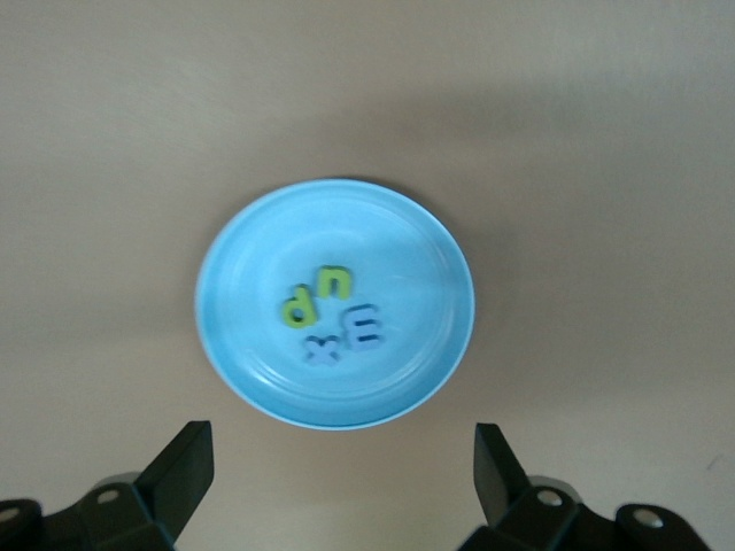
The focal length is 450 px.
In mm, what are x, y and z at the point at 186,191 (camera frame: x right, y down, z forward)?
(-128, -62, 309)

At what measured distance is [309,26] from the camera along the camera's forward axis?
27.7cm

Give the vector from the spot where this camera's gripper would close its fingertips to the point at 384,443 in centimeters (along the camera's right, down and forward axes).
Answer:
(2.2, 8.4, 23.5)

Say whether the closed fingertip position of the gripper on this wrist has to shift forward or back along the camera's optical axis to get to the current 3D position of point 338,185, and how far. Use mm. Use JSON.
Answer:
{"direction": "forward", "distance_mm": 126}

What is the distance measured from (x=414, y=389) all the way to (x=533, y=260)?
0.454 ft

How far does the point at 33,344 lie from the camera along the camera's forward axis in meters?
0.342

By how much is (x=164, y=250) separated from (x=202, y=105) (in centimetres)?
10.7

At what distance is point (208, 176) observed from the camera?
1.004 feet

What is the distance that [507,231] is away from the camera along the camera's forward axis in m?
0.335

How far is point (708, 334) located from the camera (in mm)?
381

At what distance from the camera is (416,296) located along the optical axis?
0.345 meters

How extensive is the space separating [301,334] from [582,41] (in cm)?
28.5

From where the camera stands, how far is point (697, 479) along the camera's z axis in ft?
1.448

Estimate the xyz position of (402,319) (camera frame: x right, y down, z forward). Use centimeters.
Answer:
(2.5, 3.1, 35.1)

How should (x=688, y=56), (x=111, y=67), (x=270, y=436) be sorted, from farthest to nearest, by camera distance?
1. (x=270, y=436)
2. (x=688, y=56)
3. (x=111, y=67)

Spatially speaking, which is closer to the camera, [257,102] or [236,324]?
[257,102]

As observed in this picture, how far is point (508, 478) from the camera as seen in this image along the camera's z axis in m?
0.115

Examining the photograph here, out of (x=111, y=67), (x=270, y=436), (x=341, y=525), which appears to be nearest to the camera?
(x=111, y=67)

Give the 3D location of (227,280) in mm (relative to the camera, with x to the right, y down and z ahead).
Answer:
(-104, 0, 323)

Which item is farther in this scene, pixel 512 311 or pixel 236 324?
pixel 512 311

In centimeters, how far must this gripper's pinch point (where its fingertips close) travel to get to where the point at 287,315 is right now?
18.2

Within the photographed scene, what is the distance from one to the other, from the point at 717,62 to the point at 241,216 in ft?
1.104

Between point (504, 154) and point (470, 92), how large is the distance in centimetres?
4.9

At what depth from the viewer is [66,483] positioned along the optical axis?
393 mm

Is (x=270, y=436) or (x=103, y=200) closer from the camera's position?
(x=103, y=200)

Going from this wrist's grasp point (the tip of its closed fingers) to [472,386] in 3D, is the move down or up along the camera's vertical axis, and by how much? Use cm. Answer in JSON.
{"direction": "down", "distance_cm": 2.9}

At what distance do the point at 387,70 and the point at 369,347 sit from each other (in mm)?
200
